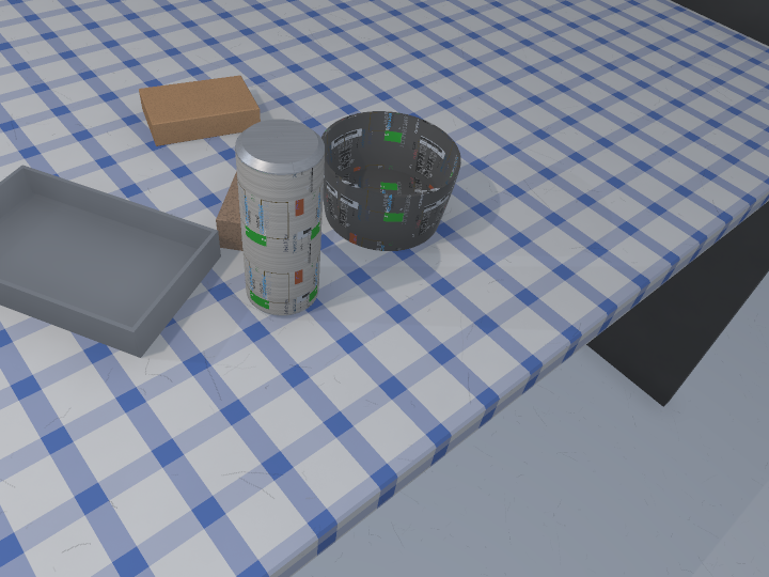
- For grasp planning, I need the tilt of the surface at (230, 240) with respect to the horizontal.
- 90°
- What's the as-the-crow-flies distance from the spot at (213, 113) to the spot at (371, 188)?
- 16 cm
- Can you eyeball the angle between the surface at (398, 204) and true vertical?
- 4°
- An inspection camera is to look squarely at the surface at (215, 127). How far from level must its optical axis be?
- 0°
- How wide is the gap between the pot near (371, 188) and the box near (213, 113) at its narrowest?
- 10 cm
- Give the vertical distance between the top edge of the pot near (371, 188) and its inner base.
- 5 cm
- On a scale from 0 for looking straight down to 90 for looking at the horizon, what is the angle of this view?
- 43°
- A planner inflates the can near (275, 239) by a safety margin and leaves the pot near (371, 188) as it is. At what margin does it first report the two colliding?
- 4 cm
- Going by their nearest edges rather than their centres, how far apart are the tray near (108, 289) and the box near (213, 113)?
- 10 cm
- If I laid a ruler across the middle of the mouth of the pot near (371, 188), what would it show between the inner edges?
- 11 cm
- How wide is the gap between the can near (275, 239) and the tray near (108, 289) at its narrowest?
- 3 cm
